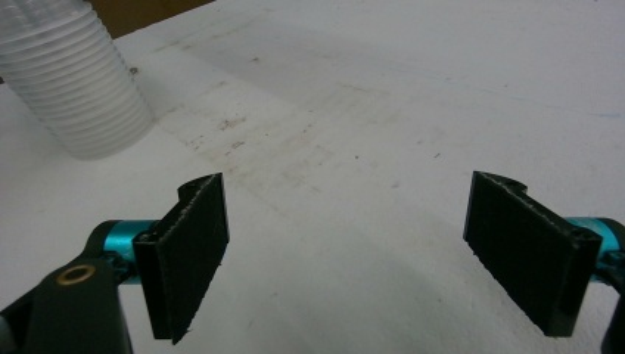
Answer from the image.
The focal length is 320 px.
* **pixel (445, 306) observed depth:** 4.7 inches.
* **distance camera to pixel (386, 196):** 6.3 inches.
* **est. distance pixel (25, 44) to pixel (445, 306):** 10.1 inches.
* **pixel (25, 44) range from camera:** 7.2 inches.
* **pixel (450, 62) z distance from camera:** 9.8 inches.
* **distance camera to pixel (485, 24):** 11.4 inches.
